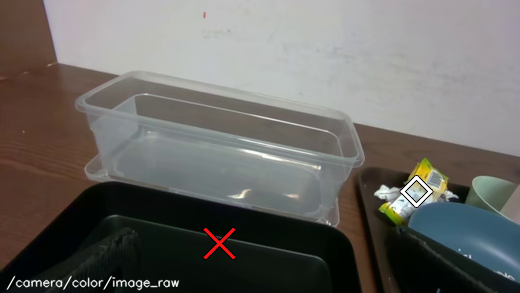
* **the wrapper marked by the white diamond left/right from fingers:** 205mm to the right
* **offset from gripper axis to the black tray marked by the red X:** 45mm to the left, 144mm down
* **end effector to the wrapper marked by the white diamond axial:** 218mm
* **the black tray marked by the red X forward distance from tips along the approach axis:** 136mm
